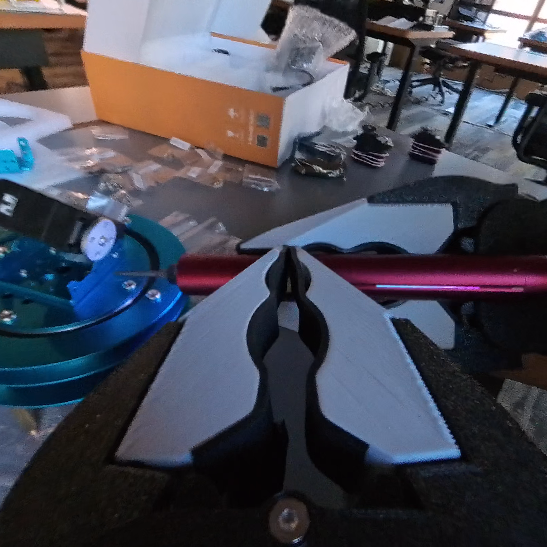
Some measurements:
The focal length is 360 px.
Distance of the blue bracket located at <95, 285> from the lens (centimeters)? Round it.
18 centimeters
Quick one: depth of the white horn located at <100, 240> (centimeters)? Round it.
17 centimeters
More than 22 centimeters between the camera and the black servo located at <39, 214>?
Nope
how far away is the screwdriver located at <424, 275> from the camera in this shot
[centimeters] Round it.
14 centimeters
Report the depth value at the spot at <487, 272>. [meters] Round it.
0.14 meters
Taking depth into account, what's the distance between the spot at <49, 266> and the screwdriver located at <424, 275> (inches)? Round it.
7 inches
